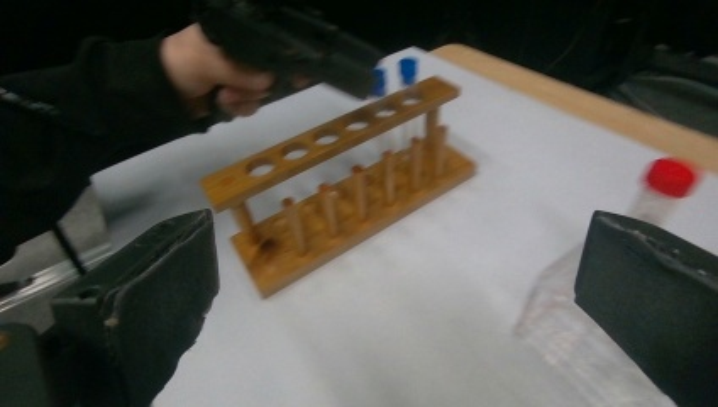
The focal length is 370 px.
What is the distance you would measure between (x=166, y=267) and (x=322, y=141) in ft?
1.109

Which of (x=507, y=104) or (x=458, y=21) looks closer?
(x=507, y=104)

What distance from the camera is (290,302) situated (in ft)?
0.958

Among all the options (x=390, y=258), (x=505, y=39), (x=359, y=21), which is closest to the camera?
(x=390, y=258)

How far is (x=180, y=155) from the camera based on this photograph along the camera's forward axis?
45.6cm

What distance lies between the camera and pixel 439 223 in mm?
338

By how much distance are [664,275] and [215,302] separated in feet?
0.971

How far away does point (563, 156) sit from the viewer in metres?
0.386

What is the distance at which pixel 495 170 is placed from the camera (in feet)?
1.254

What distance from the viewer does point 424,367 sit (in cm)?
24.8

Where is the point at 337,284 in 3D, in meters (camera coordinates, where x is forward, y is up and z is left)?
(0.301, -0.066, 0.017)

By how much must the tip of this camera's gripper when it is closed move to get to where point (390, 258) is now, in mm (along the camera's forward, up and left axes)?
(202, -41, -18)

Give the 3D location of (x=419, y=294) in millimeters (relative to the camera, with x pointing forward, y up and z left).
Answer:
(288, -71, -47)

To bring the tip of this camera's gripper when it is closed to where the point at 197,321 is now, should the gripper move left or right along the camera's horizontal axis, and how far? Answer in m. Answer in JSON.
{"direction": "left", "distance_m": 0.044}

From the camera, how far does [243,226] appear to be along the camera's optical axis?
0.299 meters

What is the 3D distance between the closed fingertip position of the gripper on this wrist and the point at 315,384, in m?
0.180

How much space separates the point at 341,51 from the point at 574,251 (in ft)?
0.722

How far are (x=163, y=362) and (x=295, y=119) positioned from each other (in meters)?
0.450

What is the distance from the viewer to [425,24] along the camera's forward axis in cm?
146.3

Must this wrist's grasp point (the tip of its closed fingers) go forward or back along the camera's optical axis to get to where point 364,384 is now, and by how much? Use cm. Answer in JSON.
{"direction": "forward", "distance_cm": 13.1}

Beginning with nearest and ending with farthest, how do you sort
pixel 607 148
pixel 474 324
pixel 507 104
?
pixel 474 324 → pixel 607 148 → pixel 507 104

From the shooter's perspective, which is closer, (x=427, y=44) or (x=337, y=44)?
(x=337, y=44)

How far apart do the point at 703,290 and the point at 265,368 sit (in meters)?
0.252

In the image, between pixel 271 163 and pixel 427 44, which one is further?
pixel 427 44

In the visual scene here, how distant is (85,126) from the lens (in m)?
0.284

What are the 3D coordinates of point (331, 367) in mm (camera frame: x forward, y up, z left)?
(253, -113, 19)

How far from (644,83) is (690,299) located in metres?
2.044
